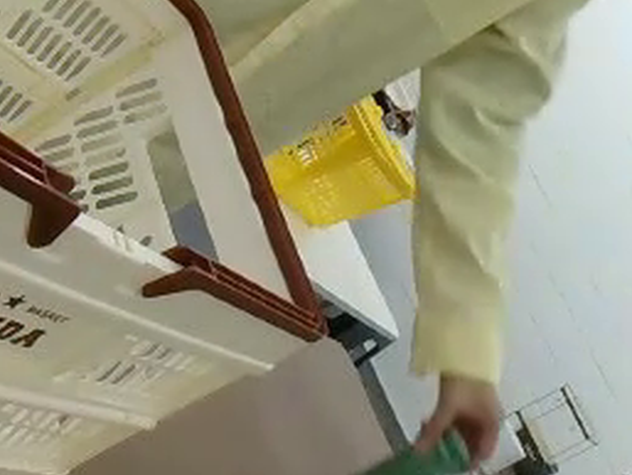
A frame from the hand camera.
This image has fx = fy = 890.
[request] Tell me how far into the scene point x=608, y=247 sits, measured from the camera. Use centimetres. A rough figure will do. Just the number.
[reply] 450
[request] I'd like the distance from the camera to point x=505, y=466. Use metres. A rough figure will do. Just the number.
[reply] 2.79
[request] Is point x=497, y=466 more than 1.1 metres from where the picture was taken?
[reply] Yes
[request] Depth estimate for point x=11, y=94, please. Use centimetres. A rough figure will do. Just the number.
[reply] 58
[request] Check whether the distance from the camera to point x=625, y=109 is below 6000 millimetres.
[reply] Yes
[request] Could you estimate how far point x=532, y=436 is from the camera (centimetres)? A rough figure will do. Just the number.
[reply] 306
